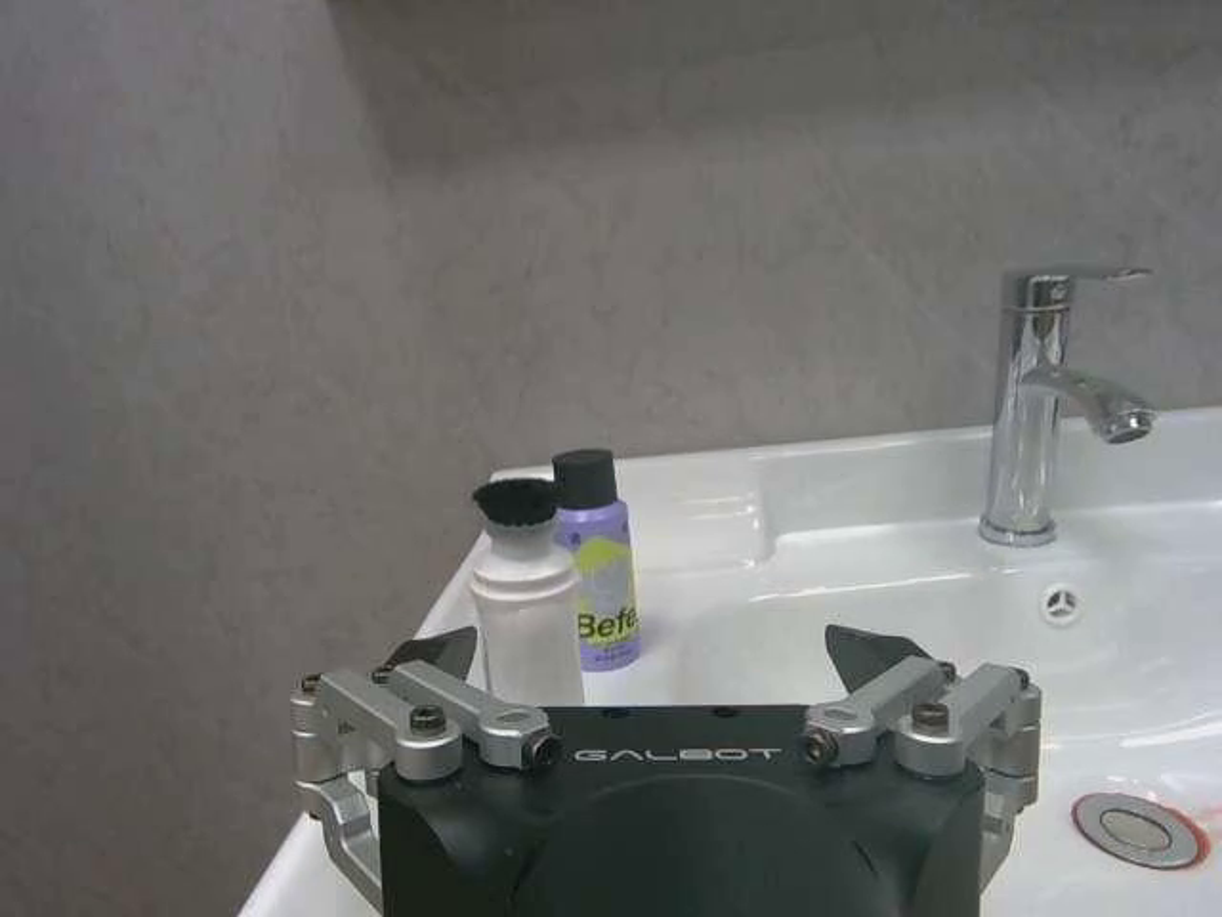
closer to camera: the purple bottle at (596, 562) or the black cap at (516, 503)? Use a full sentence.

The purple bottle at (596, 562) and the black cap at (516, 503) differ in depth, and the closer of them is the black cap.

